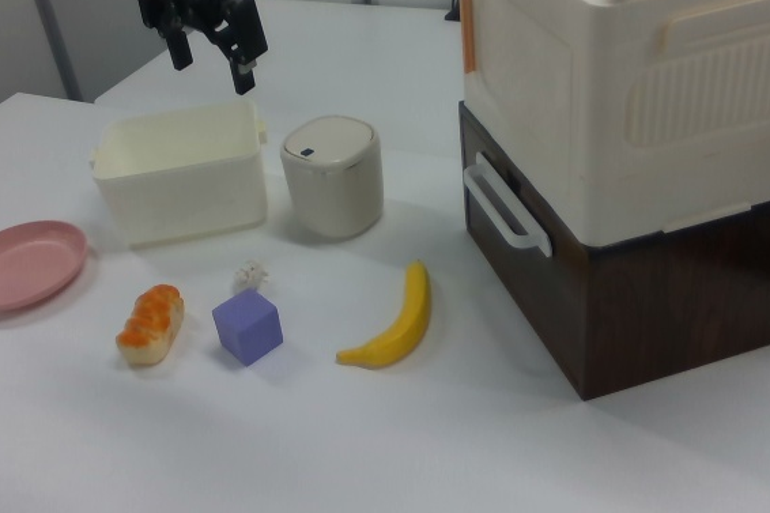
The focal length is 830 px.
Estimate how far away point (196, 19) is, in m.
0.773
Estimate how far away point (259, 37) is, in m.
0.772
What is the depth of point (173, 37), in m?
0.843
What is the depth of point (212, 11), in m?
0.763
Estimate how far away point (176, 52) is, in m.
0.852
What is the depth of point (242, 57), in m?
0.770
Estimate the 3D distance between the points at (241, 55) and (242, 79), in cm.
3.7
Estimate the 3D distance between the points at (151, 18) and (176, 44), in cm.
3.5
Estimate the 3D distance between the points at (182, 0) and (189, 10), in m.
0.020
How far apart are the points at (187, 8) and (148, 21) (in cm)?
8.5
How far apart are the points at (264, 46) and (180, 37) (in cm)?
11.9
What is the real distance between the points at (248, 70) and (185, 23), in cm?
7.7
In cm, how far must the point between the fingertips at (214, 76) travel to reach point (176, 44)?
5.2
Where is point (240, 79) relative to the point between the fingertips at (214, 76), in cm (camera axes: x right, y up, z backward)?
3.2, -0.8, 4.1
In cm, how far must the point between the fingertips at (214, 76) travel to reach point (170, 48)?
5.3
